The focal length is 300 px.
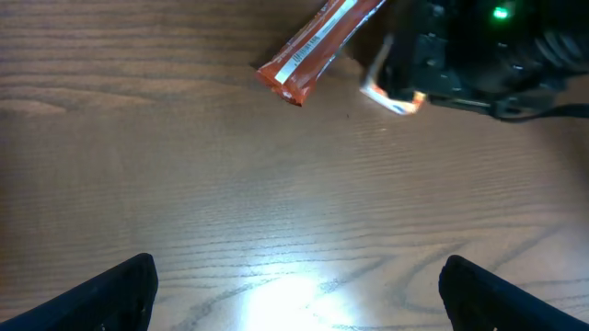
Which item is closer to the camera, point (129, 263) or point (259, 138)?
point (129, 263)

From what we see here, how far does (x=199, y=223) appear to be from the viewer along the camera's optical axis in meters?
0.277

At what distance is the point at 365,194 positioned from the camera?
29.6 centimetres

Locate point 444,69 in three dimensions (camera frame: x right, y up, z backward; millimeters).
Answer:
(88, 58, -176)

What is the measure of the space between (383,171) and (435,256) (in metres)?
0.106

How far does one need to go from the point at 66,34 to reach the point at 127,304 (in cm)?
28.2

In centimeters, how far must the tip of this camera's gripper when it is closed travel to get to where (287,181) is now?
19.2

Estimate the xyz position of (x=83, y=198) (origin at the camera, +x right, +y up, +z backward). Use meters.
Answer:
(-0.191, -0.028, -0.264)

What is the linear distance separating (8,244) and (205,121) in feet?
0.656

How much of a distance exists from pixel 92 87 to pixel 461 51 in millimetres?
291

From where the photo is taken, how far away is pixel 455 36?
0.551 ft

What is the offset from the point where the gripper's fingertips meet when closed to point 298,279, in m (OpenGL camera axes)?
(0.003, -0.076, -0.195)

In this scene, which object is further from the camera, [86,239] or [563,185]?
[563,185]

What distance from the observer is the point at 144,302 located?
0.092 m

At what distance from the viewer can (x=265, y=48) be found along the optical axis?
11.06 inches

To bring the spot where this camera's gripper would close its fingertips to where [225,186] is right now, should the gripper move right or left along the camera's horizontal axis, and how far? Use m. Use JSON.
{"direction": "left", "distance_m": 0.065}

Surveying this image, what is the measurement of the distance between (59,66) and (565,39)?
34.7 centimetres

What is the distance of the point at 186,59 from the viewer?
0.894 feet

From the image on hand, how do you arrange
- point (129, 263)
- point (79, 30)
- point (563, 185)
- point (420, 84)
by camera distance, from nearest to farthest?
1. point (129, 263)
2. point (420, 84)
3. point (79, 30)
4. point (563, 185)

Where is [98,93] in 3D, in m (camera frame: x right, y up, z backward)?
(-0.177, 0.065, -0.264)

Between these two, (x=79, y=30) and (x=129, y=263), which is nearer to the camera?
(x=129, y=263)

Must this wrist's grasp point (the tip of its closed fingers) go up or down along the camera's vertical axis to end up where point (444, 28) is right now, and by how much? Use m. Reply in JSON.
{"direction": "up", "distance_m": 0.115}

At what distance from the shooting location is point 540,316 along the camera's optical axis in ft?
0.196

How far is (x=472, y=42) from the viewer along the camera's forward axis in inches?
6.07

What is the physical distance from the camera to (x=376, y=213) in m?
0.298

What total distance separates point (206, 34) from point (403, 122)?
207mm

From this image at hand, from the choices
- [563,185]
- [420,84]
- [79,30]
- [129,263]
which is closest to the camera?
[129,263]
